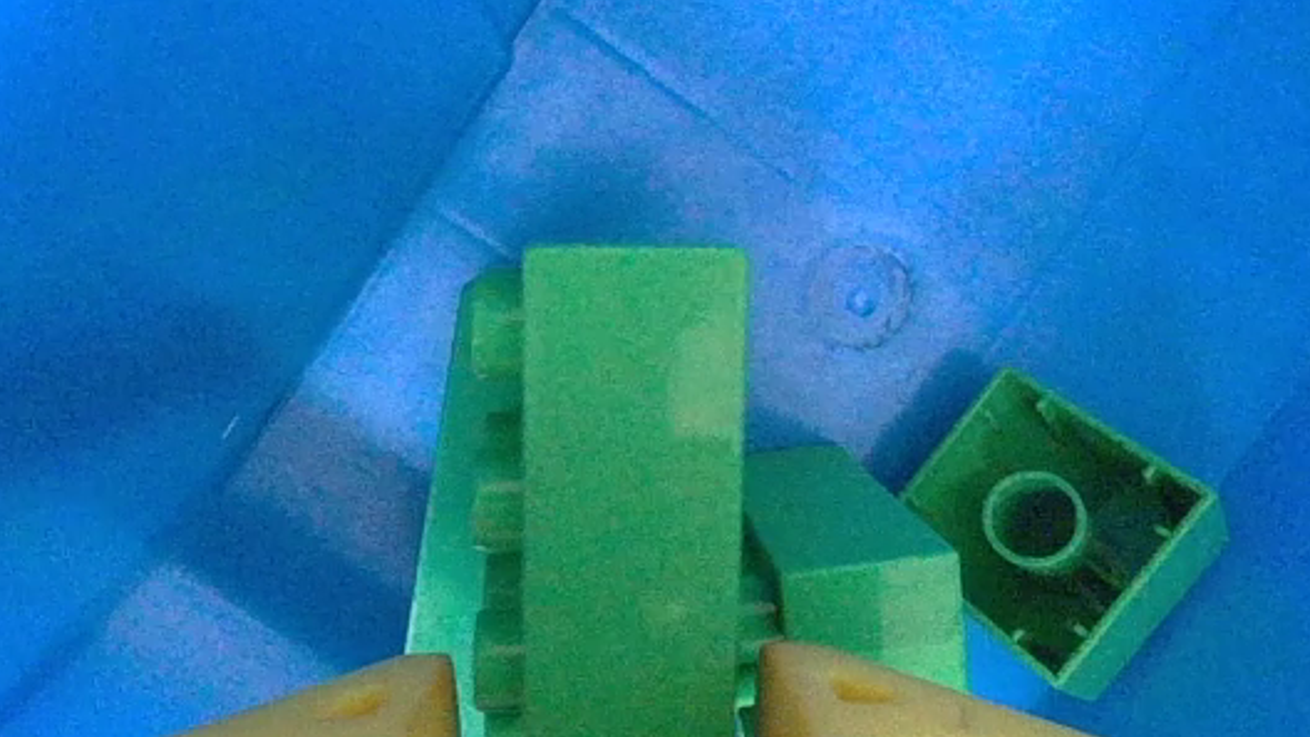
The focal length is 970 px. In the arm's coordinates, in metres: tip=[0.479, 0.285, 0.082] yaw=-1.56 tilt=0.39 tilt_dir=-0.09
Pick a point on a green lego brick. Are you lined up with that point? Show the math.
Green lego brick: pixel (1078, 532)
Going straight down, the gripper lands at: (609, 695)
Error right in the image ≈ 0.065 m
Error up in the image ≈ 0.004 m
Image right, in the arm's axes = (cos(yaw), sin(yaw)) = (cos(-1.56), sin(-1.56)) = (0.011, -1.000)
Image up, in the arm's axes = (-sin(yaw), cos(yaw)) = (1.000, 0.011)
Move = error right * image right + error up * image up = 0.065 * (0.011, -1.000) + 0.004 * (1.000, 0.011) = (0.005, -0.065) m
New position = tip + move = (0.479, 0.285) + (0.005, -0.065) = (0.484, 0.220) m
Distance to move = sqrt(0.005^2 + (-0.065)^2) = 0.065 m
Lined up (within 0.02 m)? 0.065 >= 0.02, so no
